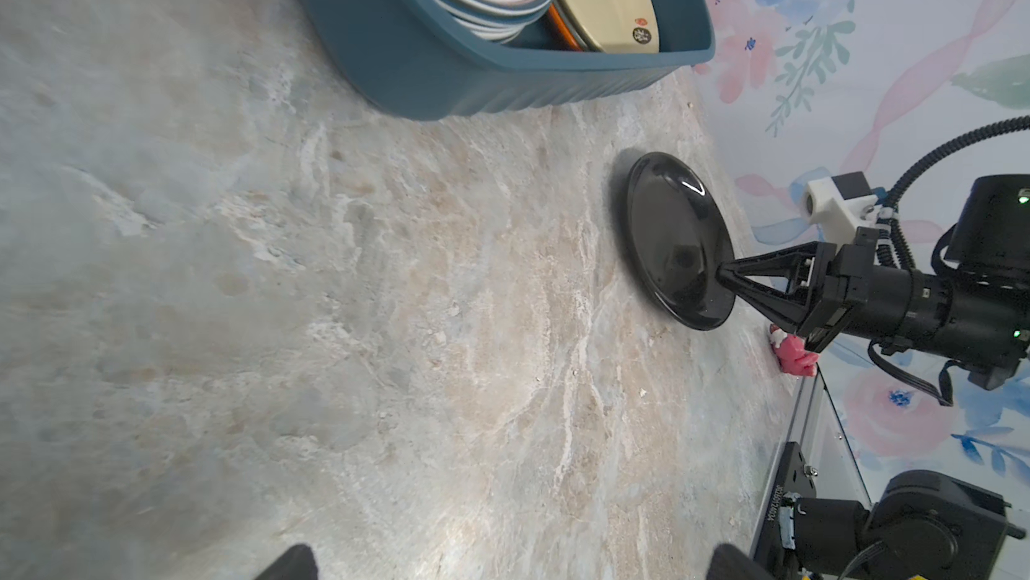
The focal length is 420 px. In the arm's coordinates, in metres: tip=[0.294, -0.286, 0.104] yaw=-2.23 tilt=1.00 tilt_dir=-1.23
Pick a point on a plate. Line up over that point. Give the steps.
Plate: at (672, 240)
Spot straight below the gripper: (367, 524)
Error right in the image ≈ 0.258 m
Error up in the image ≈ 0.204 m
Image right, in the arm's axes = (cos(yaw), sin(yaw)) = (cos(-2.23), sin(-2.23)) = (-0.612, -0.790)
Image up, in the arm's axes = (-sin(yaw), cos(yaw)) = (0.790, -0.612)
Move = error right × image right + error up × image up = 0.258 × (-0.612, -0.790) + 0.204 × (0.790, -0.612) = (0.003, -0.329) m
New position = tip + move = (0.294, -0.286) + (0.003, -0.329) = (0.297, -0.615) m
Distance to move = √(0.003² + (-0.329)²) = 0.329 m
Lined up before the move (within 0.02 m)? 0.329 ≥ 0.02, so no
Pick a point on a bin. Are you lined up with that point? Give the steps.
Bin: at (447, 72)
Spot straight below the gripper: (367, 524)
Error right in the image ≈ -0.007 m (as if seen from straight overhead; perspective puts the point's pixel right of the landing spot)
Error up in the image ≈ 0.159 m
Image right, in the arm's axes = (cos(yaw), sin(yaw)) = (cos(-2.23), sin(-2.23)) = (-0.612, -0.790)
Image up, in the arm's axes = (-sin(yaw), cos(yaw)) = (0.790, -0.612)
Move = error right × image right + error up × image up = -0.007 × (-0.612, -0.790) + 0.159 × (0.790, -0.612) = (0.130, -0.092) m
New position = tip + move = (0.294, -0.286) + (0.130, -0.092) = (0.424, -0.378) m
Distance to move = √(0.130² + (-0.092)²) = 0.159 m
Lined up (within 0.02 m)? 0.159 ≥ 0.02, so no
